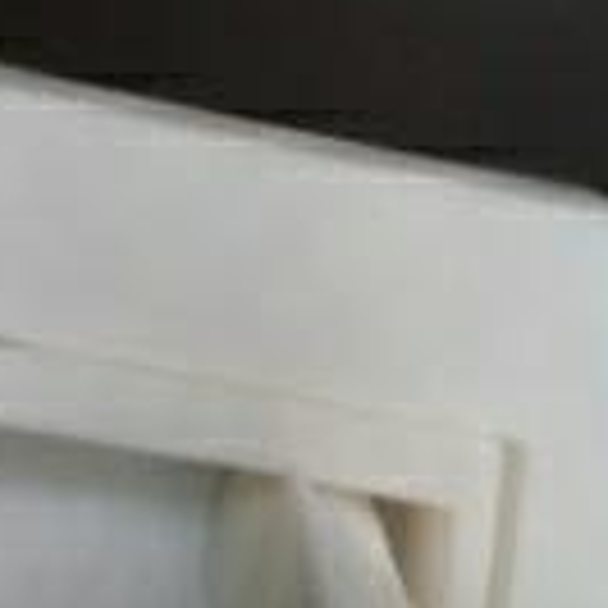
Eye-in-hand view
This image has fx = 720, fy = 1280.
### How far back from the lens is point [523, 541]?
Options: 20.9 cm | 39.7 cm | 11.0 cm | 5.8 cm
11.0 cm

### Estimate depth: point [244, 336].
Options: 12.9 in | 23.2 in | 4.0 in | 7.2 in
4.0 in

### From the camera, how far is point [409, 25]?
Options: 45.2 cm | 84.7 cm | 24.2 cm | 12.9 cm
12.9 cm

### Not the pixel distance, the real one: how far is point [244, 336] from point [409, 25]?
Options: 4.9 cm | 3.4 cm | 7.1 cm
4.9 cm

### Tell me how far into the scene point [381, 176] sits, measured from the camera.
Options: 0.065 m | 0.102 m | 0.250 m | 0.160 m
0.102 m

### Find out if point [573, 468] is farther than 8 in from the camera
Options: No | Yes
No

